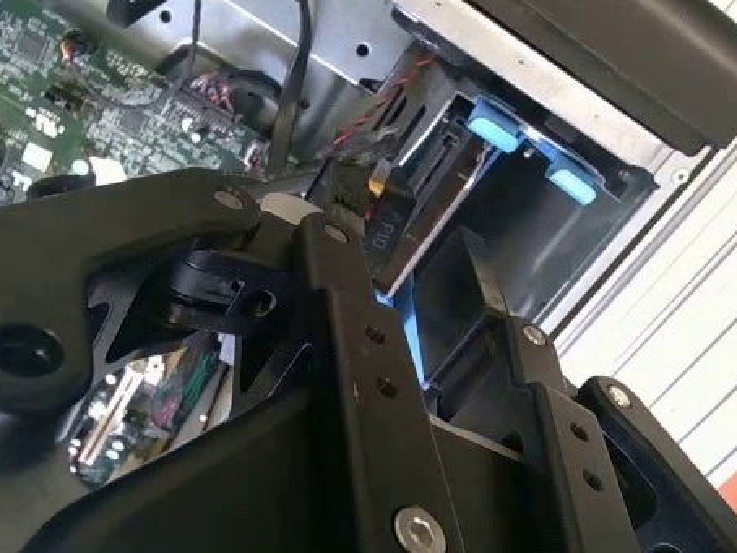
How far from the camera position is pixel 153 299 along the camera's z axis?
10.0 centimetres

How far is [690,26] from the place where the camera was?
6.78 inches

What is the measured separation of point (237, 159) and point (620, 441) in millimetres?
275

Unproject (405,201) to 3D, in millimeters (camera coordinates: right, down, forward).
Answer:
(9, -18, 153)

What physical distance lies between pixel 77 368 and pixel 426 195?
0.527ft

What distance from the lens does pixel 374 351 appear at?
88mm

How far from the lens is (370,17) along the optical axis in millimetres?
237

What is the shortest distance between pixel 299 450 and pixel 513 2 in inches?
5.48

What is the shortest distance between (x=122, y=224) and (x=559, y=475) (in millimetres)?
68

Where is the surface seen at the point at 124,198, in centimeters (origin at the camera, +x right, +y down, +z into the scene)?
(-3.6, -1.2, 9.5)

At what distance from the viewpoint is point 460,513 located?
80 mm

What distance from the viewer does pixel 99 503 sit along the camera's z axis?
6.1cm

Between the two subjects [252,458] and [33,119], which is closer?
[252,458]

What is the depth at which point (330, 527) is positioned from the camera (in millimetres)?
68

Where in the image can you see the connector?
(385,224)

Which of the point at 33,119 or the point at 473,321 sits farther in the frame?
the point at 33,119

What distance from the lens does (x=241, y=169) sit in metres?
0.344

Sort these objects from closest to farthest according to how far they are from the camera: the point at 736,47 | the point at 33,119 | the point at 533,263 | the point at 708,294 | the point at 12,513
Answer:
the point at 12,513 < the point at 736,47 < the point at 533,263 < the point at 33,119 < the point at 708,294
